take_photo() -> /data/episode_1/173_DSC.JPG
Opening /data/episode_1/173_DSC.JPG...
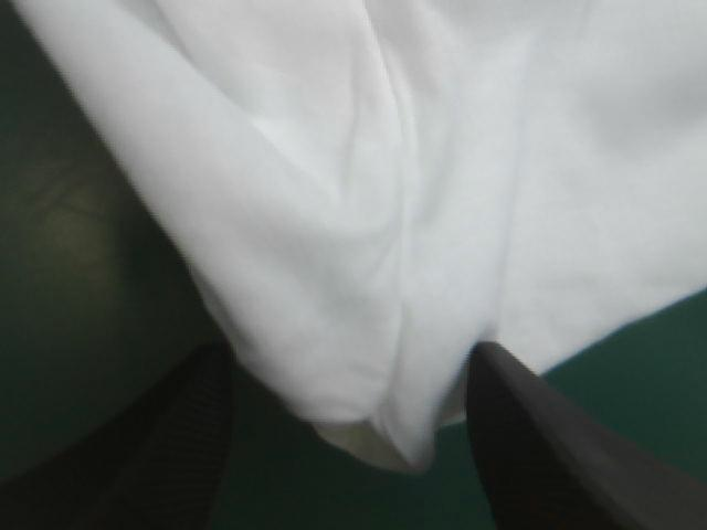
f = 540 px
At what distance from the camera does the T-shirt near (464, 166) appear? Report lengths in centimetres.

11.6 centimeters

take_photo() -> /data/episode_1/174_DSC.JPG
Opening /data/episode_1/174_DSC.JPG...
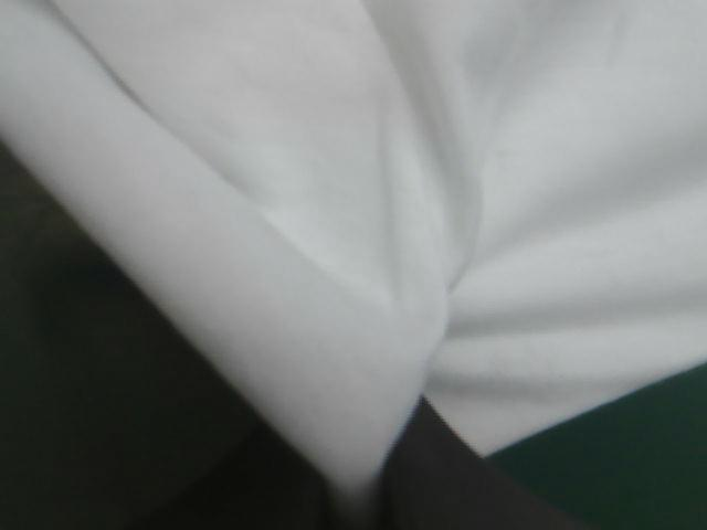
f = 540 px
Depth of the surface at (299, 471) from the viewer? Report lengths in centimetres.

7.1 centimeters

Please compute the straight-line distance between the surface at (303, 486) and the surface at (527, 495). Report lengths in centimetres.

2.7 centimeters

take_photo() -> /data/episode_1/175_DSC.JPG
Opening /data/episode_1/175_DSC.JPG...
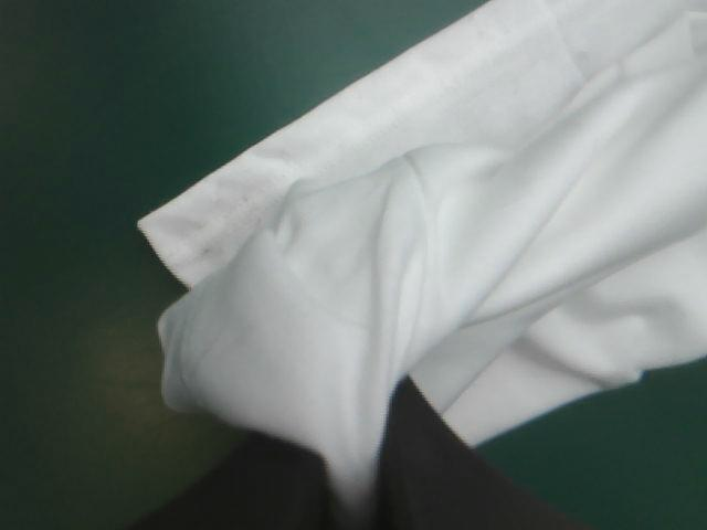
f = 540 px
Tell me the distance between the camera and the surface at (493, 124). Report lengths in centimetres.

19.7 centimeters

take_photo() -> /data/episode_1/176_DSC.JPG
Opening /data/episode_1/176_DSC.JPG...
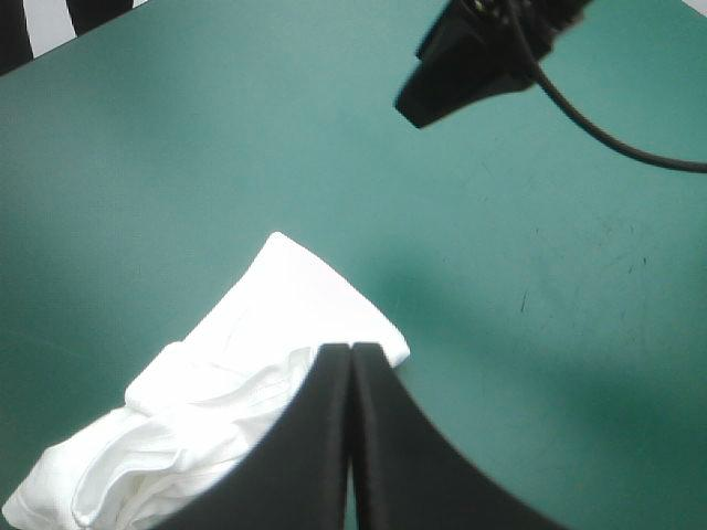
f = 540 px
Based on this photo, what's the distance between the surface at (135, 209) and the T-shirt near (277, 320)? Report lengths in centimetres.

17.4 centimeters

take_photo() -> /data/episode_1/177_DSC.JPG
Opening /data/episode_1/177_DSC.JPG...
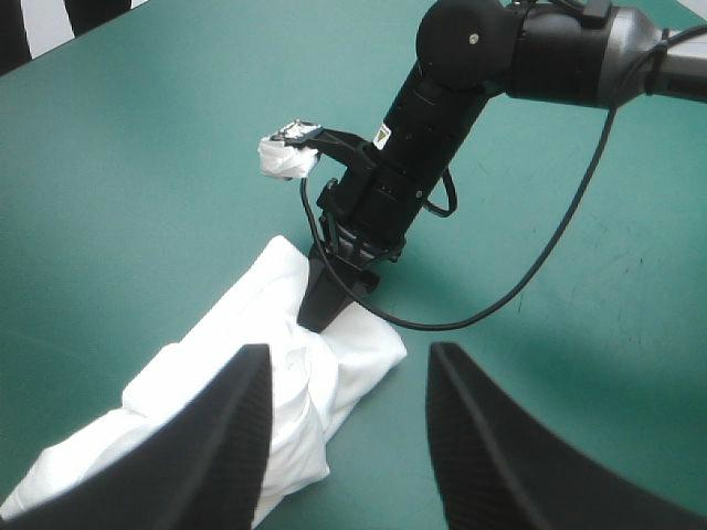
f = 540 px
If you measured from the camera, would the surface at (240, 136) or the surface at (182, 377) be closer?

the surface at (182, 377)

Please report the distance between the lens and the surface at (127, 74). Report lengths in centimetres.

56.9 centimeters

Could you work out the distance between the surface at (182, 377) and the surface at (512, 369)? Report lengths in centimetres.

26.1 centimeters

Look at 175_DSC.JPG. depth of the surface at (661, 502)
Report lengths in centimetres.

20.4 centimeters

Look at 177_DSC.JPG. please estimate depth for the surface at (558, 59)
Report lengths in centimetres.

29.6 centimeters

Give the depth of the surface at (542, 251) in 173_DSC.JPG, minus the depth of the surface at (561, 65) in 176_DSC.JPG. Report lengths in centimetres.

-46.8 centimeters

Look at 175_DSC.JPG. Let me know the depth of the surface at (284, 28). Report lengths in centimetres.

19.7 centimeters

